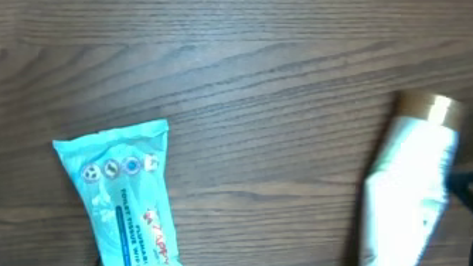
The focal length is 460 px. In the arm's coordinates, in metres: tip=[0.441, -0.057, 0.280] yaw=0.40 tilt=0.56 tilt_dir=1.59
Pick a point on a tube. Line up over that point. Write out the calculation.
Tube: at (407, 195)
Where the gripper would land: (141, 145)
Offset right in the picture: about 0.224 m
Offset up in the picture: about -0.045 m
Picture right, in the arm's axes = (cos(yaw), sin(yaw)) = (cos(0.40), sin(0.40)) = (0.921, 0.389)
Picture up, in the arm's axes = (-sin(yaw), cos(yaw)) = (-0.389, 0.921)
Move = offset right * picture right + offset up * picture up = 0.224 * (0.921, 0.389) + (-0.045) * (-0.389, 0.921) = (0.224, 0.046) m
Target = tip + move = (0.441, -0.057) + (0.224, 0.046) = (0.665, -0.011) m
Distance to move = sqrt(0.224^2 + 0.046^2) = 0.229 m
Lined up to begin with (within 0.02 m)? 0.229 >= 0.02, so no
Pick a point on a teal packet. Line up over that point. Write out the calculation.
Teal packet: at (114, 159)
Where the gripper would land: (141, 145)
Offset right in the picture: about -0.021 m
Offset up in the picture: about -0.011 m
Picture right, in the arm's axes = (cos(yaw), sin(yaw)) = (cos(0.40), sin(0.40)) = (0.921, 0.389)
Picture up, in the arm's axes = (-sin(yaw), cos(yaw)) = (-0.389, 0.921)
Move = offset right * picture right + offset up * picture up = -0.021 * (0.921, 0.389) + (-0.011) * (-0.389, 0.921) = (-0.015, -0.018) m
Target = tip + move = (0.441, -0.057) + (-0.015, -0.018) = (0.426, -0.075) m
Distance to move = sqrt((-0.015)^2 + (-0.018)^2) = 0.023 m
Lined up to begin with (within 0.02 m)? 0.023 >= 0.02, so no
